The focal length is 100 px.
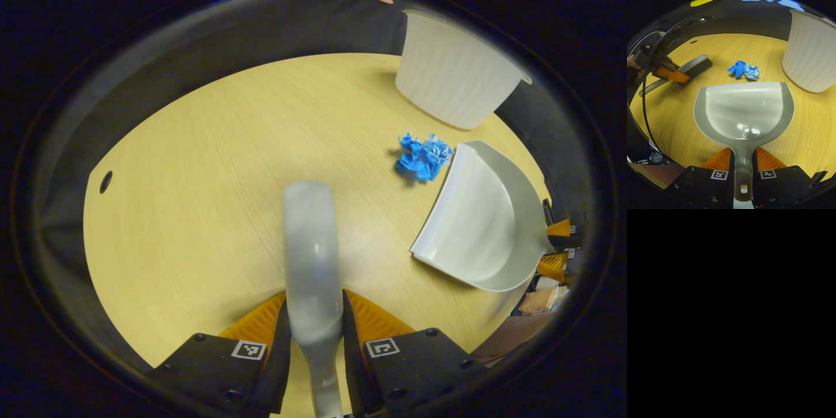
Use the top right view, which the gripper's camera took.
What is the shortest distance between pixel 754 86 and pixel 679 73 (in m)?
0.185

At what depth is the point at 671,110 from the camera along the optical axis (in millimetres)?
227

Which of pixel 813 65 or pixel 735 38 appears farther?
pixel 735 38

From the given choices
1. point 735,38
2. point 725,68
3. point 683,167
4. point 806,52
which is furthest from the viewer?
point 735,38

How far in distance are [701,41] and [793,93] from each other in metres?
0.541

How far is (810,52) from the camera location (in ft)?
0.317

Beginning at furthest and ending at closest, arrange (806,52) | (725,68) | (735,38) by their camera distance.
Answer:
(735,38)
(725,68)
(806,52)

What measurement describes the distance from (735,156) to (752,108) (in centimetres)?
10.2

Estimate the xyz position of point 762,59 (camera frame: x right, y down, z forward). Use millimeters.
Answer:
(94, -166, 255)

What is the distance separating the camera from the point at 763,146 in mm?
156

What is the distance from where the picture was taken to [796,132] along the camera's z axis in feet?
0.499

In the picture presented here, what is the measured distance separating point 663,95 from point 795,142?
1.339 ft

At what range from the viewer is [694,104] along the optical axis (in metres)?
0.166

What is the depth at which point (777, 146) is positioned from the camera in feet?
0.487

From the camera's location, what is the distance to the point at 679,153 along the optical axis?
175 millimetres

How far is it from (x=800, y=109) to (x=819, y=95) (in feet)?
0.315

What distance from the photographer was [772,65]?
0.784ft

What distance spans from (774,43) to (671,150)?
1.891ft

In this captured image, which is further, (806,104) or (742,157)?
(806,104)

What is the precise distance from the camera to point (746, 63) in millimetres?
254

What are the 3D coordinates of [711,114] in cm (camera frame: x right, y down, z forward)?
(-4.1, 2.2, 18.2)

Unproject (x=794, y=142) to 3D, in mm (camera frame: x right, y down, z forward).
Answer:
(126, 90, 144)

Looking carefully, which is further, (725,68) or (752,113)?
(725,68)
